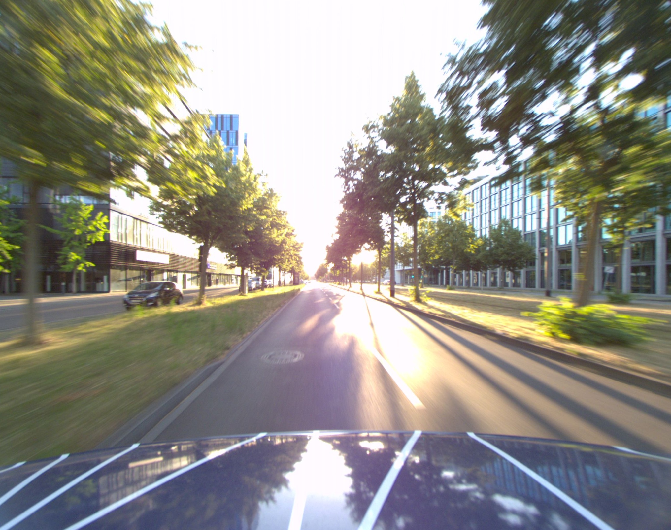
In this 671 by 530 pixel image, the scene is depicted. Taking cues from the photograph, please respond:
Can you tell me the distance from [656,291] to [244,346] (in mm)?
49895

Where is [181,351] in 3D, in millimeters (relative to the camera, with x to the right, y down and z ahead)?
(-2930, 1634, 5412)

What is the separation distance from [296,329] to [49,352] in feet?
20.5

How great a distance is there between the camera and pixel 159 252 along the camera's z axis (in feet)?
119

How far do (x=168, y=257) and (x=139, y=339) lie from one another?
33.6 metres

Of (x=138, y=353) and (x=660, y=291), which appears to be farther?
(x=660, y=291)

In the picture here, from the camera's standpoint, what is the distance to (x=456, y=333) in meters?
8.99

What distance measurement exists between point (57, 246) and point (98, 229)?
14.0 ft

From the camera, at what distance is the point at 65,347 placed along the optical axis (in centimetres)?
654

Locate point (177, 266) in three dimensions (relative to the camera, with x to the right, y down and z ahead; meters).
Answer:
(-21.92, 0.19, 39.99)

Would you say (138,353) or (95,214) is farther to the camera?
(95,214)

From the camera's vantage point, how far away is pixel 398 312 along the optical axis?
47.7ft

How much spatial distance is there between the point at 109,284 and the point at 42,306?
14.1 metres

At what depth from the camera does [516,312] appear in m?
13.6

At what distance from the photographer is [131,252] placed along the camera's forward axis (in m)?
29.9

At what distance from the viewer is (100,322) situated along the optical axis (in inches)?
432

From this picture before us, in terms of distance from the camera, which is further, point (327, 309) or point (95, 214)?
point (95, 214)

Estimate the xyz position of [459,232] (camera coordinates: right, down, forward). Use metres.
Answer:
(14.13, -3.62, 36.00)

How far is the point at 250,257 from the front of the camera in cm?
2288

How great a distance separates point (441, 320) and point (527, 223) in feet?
197

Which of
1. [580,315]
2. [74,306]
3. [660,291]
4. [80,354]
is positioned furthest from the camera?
[660,291]

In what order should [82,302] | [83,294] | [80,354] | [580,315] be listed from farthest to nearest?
[83,294], [82,302], [580,315], [80,354]

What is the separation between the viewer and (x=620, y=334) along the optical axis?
647 cm
